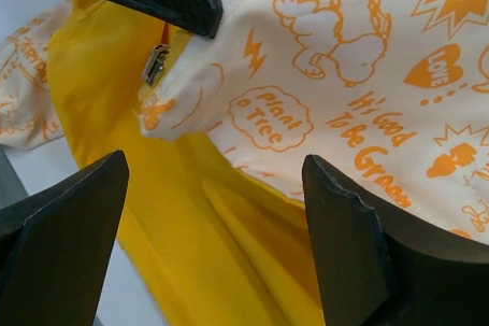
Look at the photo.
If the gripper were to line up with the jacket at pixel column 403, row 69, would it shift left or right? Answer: right
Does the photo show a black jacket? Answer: no
